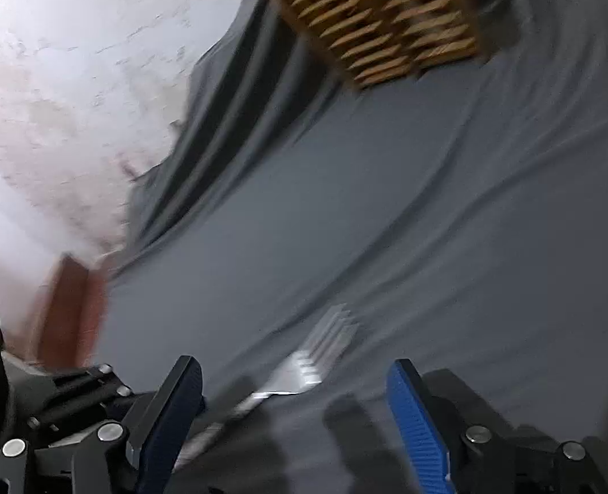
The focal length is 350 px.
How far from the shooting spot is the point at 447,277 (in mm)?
157

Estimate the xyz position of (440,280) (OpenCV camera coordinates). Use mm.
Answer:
(65, 15, 159)

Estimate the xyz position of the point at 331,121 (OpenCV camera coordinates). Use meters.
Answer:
(0.028, -0.127, 0.338)

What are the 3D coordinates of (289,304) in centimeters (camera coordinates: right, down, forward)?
(-0.9, 3.5, 21.4)

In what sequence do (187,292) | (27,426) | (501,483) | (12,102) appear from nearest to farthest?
(501,483) < (27,426) < (187,292) < (12,102)

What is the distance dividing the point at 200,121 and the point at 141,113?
0.655 meters

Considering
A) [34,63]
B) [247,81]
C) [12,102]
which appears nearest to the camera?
[247,81]

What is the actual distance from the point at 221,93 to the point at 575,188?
336 mm

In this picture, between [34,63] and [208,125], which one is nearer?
[208,125]

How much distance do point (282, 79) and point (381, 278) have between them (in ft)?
0.874

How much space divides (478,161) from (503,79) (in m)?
0.098

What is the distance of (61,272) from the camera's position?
163.5 centimetres

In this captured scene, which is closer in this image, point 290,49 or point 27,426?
point 27,426

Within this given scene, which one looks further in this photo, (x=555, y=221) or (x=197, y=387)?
(x=555, y=221)

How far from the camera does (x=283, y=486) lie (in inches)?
5.39

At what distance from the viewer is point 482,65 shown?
24.4 centimetres

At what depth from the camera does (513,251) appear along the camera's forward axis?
0.466 ft

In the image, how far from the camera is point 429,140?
0.230 m

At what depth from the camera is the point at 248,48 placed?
1.080 feet

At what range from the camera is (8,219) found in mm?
1609

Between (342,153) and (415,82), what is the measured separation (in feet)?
0.338

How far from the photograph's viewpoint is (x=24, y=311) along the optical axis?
166.1 cm

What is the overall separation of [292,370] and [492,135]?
0.187 m
